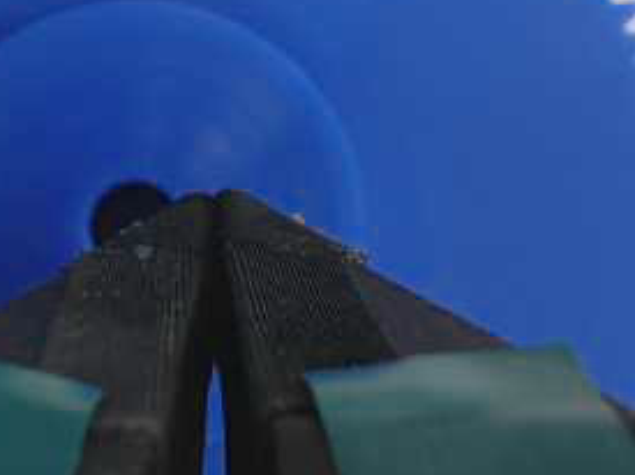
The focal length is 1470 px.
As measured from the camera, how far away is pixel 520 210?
193mm

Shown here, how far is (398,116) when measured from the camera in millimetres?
191

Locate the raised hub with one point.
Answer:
(125, 109)

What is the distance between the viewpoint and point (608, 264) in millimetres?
196

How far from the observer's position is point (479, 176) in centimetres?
19.3

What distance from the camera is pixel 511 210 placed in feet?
0.634
